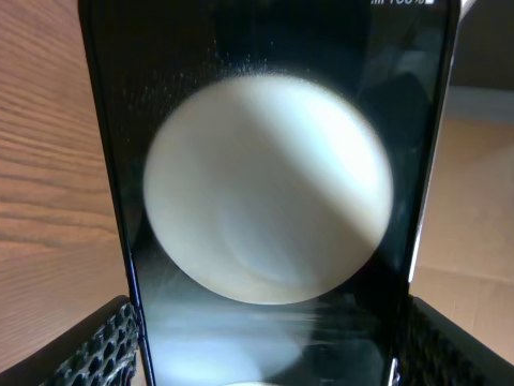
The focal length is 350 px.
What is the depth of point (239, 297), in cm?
8.9
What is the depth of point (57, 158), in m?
0.287
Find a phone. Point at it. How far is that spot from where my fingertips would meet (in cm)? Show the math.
Where the fingertips would meet: at (266, 316), depth ≈ 9.5 cm
Phone: at (366, 47), depth ≈ 6.9 cm
Ahead = object depth - fingertip depth = 6.9 - 9.5 = -2.6 cm
Right of the fingertips ≈ 2.0 cm
Down from the fingertips ≈ -6.3 cm
Total distance = √(ahead² + right² + down²) = √((-2.6)² + 2.0² + (-6.3)²) = 7.1 cm
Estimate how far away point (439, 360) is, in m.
0.075
